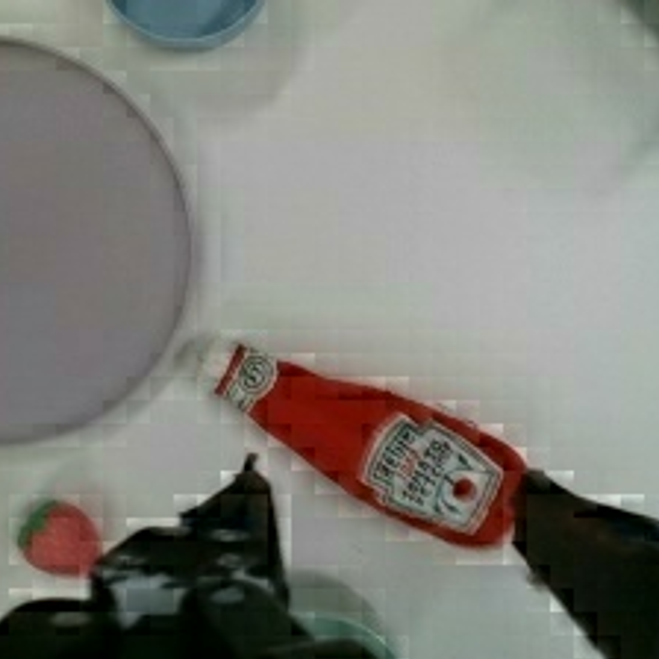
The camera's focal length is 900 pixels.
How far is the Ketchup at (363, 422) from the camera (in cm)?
54.0
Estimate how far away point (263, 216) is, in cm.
57.7
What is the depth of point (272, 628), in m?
0.103
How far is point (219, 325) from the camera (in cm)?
57.5
